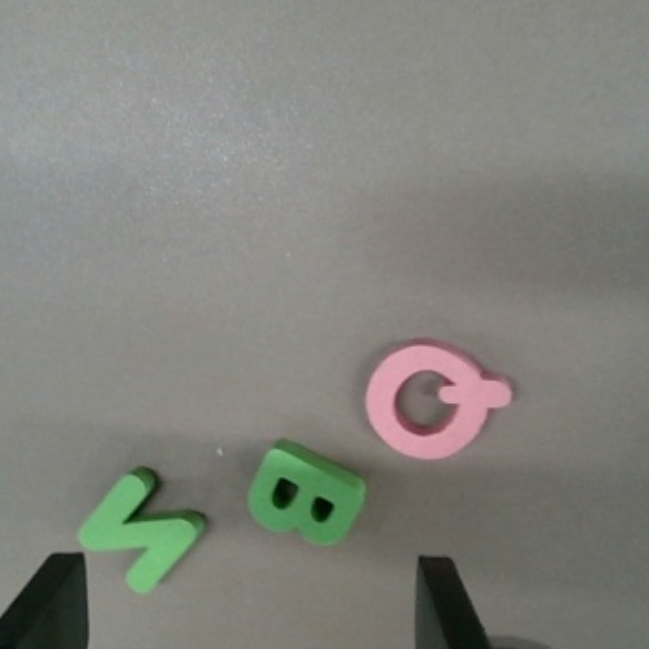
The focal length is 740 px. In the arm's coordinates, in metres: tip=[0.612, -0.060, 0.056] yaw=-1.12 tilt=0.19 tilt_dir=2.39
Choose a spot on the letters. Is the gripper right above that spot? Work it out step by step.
Letters: at (305, 495)
Spot straight below the gripper: (294, 512)
Offset right in the image ≈ 0.004 m
Offset up in the image ≈ 0.006 m
Image right, in the arm's axes = (cos(yaw), sin(yaw)) = (cos(-1.12), sin(-1.12)) = (0.436, -0.900)
Image up, in the arm's axes = (-sin(yaw), cos(yaw)) = (0.900, 0.436)
Move = offset right × image right + offset up × image up = 0.004 × (0.436, -0.900) + 0.006 × (0.900, 0.436) = (0.007, -0.001) m
Target = tip + move = (0.612, -0.060) + (0.007, -0.001) = (0.619, -0.061) m
Length of the move = √(0.007² + (-0.001)²) = 0.007 m
Lined up (within 0.02 m)? 0.007 < 0.02, so yes
